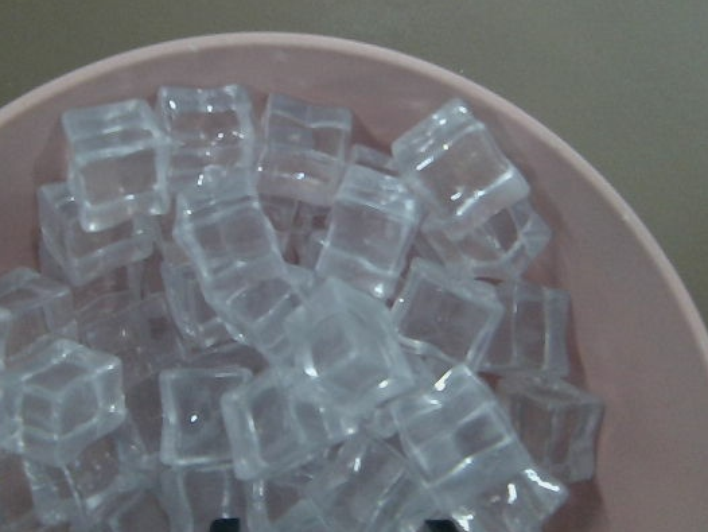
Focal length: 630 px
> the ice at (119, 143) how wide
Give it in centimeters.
I'd put it at 2.4 cm.
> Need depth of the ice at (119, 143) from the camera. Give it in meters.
It's about 0.151 m away.
